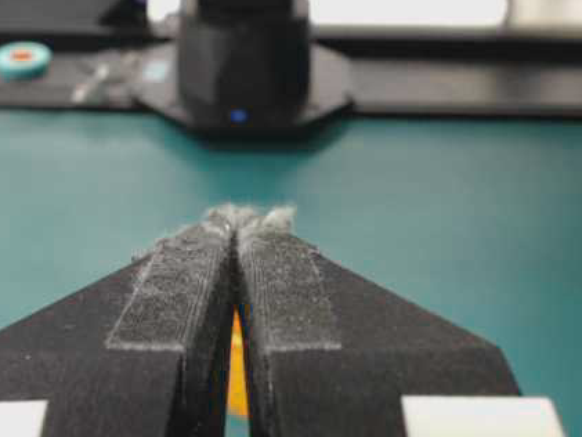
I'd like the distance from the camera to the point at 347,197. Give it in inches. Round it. Depth: 26in.
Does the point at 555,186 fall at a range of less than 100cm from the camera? Yes.
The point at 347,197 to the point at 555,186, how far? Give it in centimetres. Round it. Somewhere around 17cm.
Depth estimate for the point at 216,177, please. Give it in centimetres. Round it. About 68cm.
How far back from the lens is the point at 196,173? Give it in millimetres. 684mm.
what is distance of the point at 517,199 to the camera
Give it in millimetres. Looks like 682mm.
